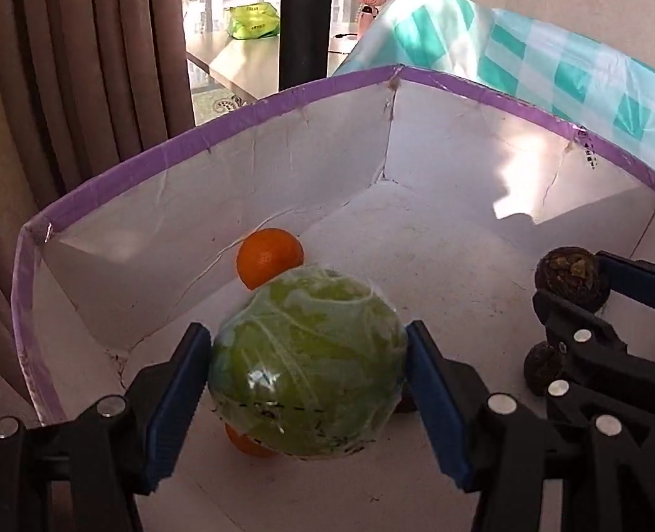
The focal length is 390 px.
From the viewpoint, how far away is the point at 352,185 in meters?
0.332

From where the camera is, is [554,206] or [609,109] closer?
[554,206]

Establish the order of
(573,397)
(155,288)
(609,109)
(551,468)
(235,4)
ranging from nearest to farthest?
(551,468), (573,397), (155,288), (609,109), (235,4)

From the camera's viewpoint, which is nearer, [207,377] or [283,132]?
[207,377]

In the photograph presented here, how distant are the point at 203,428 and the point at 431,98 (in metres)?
0.290

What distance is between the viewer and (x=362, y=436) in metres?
0.100

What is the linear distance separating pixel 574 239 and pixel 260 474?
279 mm

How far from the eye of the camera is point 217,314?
0.818ft

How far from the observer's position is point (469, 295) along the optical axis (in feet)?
0.876

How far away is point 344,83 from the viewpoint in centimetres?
26.0

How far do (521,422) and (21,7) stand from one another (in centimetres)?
77.1

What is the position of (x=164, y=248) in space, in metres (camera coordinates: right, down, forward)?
(-0.095, -0.009, 0.211)

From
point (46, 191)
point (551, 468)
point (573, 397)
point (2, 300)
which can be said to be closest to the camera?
point (551, 468)

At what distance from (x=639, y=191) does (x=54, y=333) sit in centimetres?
35.3

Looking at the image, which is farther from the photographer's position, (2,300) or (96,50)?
(96,50)

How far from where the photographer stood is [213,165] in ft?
0.696

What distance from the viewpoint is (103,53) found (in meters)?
0.509

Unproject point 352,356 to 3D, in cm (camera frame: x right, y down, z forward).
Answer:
(0.6, 2.3, 9.6)

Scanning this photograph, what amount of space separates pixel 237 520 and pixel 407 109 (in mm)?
318

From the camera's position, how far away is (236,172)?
0.755 ft

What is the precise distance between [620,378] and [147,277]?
0.231 meters

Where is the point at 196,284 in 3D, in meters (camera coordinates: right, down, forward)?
(-0.087, 0.013, 0.247)

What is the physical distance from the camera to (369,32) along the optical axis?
0.940 feet
